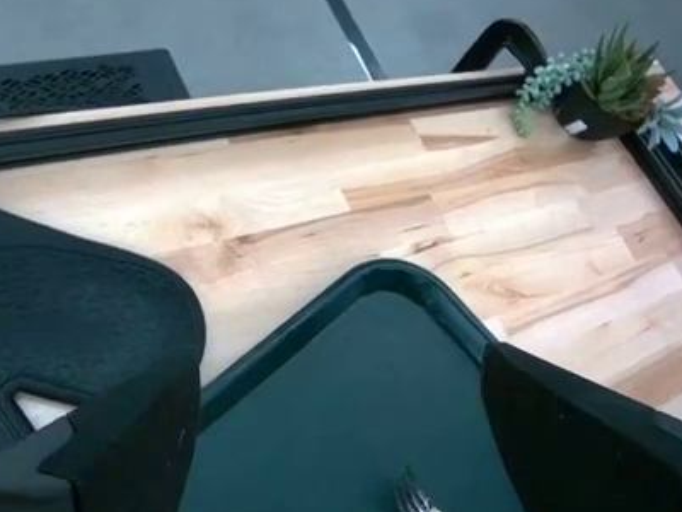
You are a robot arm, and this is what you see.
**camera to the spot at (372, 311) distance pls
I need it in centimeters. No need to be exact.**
47 cm

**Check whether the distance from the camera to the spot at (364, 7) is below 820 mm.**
no

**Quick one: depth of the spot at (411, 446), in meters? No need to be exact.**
0.42 m

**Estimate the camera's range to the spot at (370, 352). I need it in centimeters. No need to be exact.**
45 cm

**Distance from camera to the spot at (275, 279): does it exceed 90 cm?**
no

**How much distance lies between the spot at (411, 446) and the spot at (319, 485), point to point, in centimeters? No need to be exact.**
8 cm

